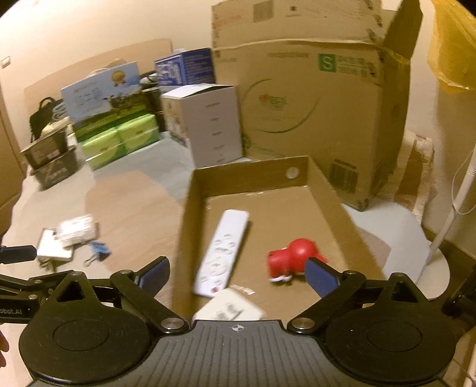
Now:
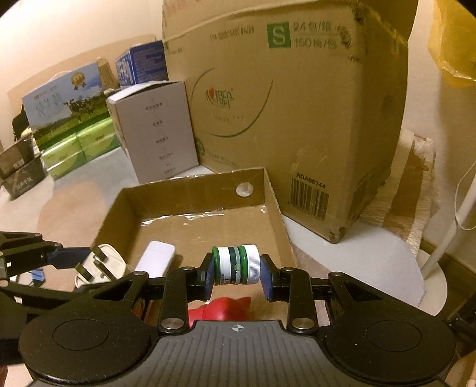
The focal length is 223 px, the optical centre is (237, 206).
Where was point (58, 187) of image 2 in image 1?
[99, 176]
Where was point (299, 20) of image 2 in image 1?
[342, 55]
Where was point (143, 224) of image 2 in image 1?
[209, 200]
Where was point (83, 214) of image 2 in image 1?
[140, 197]
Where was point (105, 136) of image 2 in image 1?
[145, 131]
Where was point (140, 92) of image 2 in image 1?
[202, 92]
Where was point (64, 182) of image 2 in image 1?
[105, 171]
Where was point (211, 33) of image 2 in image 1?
[268, 51]
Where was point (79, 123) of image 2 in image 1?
[118, 118]
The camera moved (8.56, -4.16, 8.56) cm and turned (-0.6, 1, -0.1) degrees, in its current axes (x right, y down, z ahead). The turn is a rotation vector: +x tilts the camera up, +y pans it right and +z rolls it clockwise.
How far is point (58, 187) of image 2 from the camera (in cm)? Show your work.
In image 1: (99, 176)
Lens distortion: too large to triangulate
Depth by eye ≈ 47.0 cm
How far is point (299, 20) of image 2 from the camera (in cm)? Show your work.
In image 1: (342, 55)
Lens distortion: too large to triangulate
Depth by eye ≈ 14.5 cm
